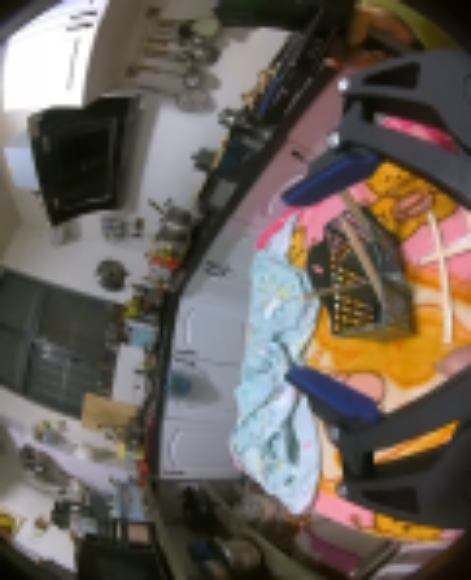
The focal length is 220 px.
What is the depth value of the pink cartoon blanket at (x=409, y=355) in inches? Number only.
9.1
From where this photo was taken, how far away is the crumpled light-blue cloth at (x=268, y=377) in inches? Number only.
18.1
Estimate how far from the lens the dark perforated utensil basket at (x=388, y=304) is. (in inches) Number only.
8.3
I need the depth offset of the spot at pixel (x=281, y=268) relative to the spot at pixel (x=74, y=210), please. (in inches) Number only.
-23.5
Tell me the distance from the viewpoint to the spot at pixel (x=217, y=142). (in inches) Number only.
40.5
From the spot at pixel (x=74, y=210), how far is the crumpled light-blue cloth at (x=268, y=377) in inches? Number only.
61.0
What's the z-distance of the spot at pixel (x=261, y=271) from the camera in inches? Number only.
28.4
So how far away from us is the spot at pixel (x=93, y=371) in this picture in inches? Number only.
63.6
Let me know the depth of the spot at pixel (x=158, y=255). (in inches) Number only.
66.6
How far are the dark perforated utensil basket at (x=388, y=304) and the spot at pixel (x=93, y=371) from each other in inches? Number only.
82.7
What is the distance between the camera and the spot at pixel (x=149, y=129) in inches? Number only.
37.3
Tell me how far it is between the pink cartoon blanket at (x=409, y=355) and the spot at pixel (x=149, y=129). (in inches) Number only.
55.3
